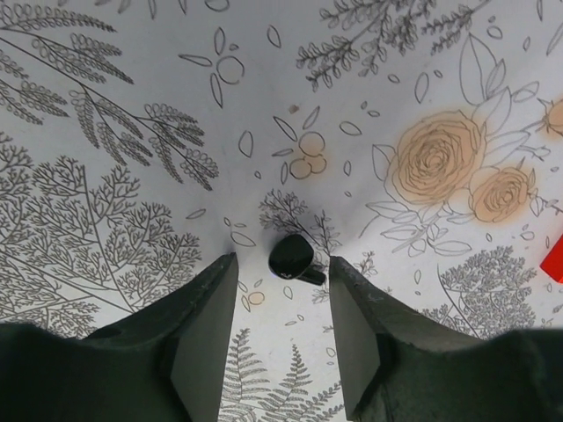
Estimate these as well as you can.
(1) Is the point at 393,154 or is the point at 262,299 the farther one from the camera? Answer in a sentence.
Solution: Comparing the point at 262,299 and the point at 393,154, the more distant object is the point at 262,299.
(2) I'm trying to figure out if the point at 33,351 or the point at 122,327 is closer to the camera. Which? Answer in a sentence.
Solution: The point at 33,351 and the point at 122,327 differ in depth, and the closer of them is the point at 33,351.
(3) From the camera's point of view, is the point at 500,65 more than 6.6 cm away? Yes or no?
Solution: Yes.
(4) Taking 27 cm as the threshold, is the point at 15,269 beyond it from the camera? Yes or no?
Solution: No.
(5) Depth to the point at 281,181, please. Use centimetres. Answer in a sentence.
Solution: Along the camera's viewing axis, the point at 281,181 is 13.7 cm out.
